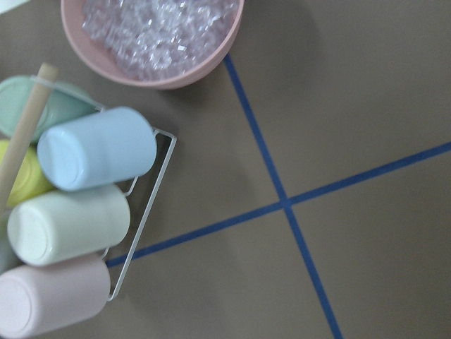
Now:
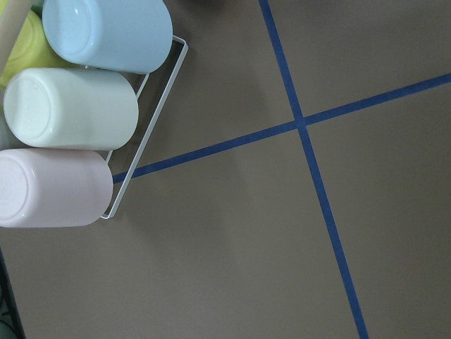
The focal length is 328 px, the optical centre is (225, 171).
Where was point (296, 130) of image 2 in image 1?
[282, 210]
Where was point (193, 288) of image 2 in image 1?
out of view
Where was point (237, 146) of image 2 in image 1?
[226, 227]
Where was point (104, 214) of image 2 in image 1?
[109, 295]
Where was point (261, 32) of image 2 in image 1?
[242, 121]
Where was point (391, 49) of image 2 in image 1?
[364, 130]
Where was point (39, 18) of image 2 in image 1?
[38, 149]
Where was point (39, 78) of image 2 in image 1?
[36, 210]
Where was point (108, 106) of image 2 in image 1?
[99, 219]
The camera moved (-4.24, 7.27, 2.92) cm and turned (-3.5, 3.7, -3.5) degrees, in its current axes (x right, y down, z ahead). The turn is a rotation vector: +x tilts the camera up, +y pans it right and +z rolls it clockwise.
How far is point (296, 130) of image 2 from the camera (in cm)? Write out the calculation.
Match in image 1: (282, 210)
Lens distortion: small
Corrected for the turn = (282, 210) rotated by (3.5, -3.7, 3.5) degrees = (258, 192)
Shift in y = 192 - 130 = 62 px
Pixels from centre = 192 - 171 = 21 px
Depth = (focal length * move down - pixels from centre * move ahead) / shift = (328 * 7.27 - 21 * 2.92) / 62 = (2384.56 - 61.32) / 62 = 2323.24 / 62 = 37.5 cm
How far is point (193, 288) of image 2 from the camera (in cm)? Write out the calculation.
Match in image 1: out of view, so can't triangulate
Depth by eye ~ 38.6 cm
